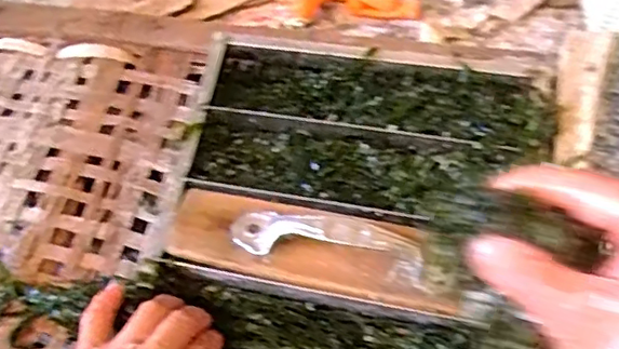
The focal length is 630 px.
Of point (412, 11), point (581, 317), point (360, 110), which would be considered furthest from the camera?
point (412, 11)

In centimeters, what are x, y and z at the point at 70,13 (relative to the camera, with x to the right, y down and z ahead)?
(-21.2, -14.3, 54.8)

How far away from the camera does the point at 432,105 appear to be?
0.488m

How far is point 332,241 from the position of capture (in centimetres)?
38.6

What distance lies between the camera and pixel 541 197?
0.272 m

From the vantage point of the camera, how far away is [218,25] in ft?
1.890

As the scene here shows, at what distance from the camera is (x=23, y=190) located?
457 millimetres

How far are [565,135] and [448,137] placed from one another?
0.243ft

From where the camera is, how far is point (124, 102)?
50.9cm

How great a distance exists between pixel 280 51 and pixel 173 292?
0.207 meters

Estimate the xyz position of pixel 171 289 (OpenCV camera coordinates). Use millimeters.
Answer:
(-93, 77, 413)

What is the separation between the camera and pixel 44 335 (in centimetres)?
39.5

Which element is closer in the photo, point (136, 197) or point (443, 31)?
point (136, 197)

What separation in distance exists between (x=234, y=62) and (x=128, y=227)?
0.540 ft

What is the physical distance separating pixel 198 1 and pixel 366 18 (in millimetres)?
161

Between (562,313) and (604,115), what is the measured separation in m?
0.254

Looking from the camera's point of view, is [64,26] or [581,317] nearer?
[581,317]

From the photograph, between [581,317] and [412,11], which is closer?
[581,317]

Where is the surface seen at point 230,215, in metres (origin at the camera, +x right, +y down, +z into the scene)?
(-0.054, 0.028, 0.426)

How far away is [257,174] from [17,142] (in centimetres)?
19.8

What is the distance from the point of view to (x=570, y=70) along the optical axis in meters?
0.478

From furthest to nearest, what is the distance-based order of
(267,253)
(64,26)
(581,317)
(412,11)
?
1. (412,11)
2. (64,26)
3. (267,253)
4. (581,317)

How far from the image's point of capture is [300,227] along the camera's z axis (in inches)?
15.53
